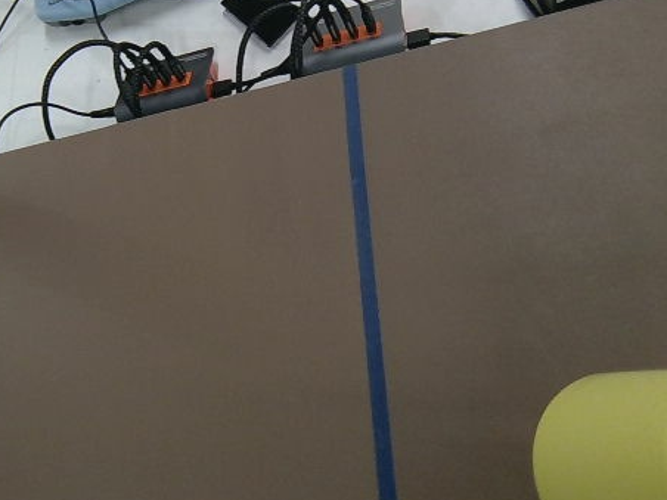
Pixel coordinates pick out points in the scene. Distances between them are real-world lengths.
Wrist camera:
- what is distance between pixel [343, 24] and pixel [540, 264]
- About 11 in
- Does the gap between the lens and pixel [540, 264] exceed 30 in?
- No
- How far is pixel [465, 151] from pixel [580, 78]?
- About 3 in
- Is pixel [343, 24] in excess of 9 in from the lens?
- Yes
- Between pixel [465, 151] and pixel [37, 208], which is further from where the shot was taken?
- Pixel [37, 208]
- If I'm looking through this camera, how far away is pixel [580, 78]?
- About 16 in
